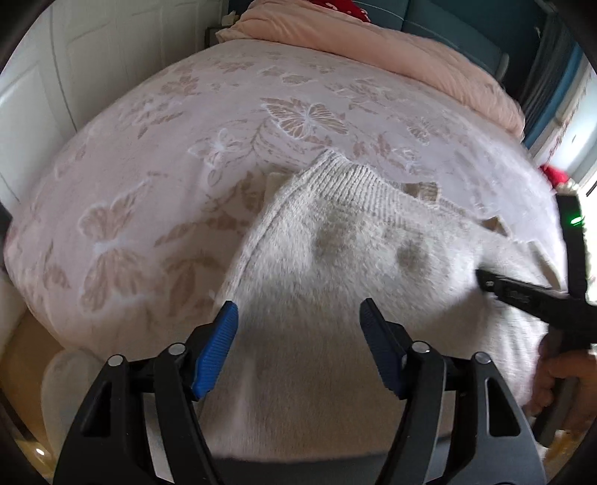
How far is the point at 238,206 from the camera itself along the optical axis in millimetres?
199

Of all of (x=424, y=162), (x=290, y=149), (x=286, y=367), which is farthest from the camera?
(x=424, y=162)

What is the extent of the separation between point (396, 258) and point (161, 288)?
0.586 ft

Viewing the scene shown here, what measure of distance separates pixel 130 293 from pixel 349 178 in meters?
0.208

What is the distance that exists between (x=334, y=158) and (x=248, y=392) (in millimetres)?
203

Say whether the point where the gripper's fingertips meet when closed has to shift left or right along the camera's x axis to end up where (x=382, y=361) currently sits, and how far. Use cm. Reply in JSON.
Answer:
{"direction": "right", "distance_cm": 3.3}

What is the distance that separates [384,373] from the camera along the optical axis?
0.071 meters

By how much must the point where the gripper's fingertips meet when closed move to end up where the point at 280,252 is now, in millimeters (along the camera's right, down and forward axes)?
(-10, -28, 17)

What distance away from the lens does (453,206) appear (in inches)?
9.90

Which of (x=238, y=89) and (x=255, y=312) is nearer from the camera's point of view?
(x=255, y=312)

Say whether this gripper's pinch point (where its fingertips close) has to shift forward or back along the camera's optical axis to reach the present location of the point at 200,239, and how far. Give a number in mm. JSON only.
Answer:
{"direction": "forward", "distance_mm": 45}

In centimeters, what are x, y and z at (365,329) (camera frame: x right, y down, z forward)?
(3.2, 4.1, 9.9)

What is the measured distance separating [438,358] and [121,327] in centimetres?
19.4

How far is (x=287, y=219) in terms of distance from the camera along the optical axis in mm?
160

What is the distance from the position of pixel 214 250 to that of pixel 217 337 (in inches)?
3.97

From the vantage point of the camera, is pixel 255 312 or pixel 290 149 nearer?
pixel 255 312

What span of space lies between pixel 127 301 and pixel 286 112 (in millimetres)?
315

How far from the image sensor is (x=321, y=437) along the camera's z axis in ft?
0.304

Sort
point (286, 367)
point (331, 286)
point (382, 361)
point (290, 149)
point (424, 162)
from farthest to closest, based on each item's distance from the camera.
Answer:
1. point (424, 162)
2. point (290, 149)
3. point (331, 286)
4. point (286, 367)
5. point (382, 361)

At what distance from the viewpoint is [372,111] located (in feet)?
1.213

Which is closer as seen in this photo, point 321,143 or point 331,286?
point 331,286

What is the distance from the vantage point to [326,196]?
0.179 metres

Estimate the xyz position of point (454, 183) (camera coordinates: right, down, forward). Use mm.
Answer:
(252, -93, 298)

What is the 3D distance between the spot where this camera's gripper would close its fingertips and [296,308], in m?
0.004

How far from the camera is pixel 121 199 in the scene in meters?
0.179

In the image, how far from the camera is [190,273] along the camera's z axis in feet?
0.523

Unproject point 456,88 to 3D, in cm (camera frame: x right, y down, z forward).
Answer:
(75.1, -72.7, 70.4)
